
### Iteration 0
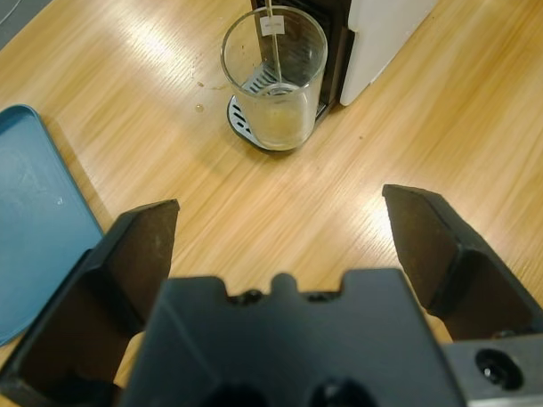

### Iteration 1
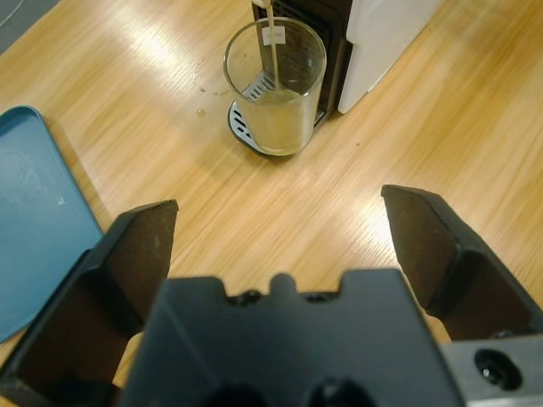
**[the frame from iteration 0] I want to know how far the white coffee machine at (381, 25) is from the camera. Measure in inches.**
~8.1 inches

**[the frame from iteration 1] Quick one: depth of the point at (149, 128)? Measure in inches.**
~12.2 inches

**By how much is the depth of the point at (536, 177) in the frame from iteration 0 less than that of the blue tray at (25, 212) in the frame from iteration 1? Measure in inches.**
1.7 inches

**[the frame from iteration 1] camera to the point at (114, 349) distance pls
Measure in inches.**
~3.1 inches

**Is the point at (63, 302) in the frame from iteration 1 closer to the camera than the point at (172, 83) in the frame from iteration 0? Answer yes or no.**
Yes

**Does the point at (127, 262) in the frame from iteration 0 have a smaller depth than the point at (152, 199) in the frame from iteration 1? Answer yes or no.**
Yes

